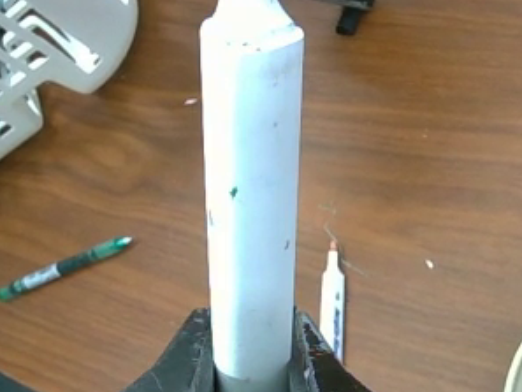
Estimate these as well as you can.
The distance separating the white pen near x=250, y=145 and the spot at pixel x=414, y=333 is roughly 30 centimetres.
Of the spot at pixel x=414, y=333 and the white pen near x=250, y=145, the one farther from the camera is the spot at pixel x=414, y=333.
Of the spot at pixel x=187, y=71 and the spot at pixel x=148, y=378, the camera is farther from the spot at pixel x=187, y=71.
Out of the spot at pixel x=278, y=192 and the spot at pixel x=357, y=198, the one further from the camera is the spot at pixel x=357, y=198.
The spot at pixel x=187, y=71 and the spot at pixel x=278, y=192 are 43 centimetres apart.
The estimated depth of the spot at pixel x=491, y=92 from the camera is 40 centimetres.
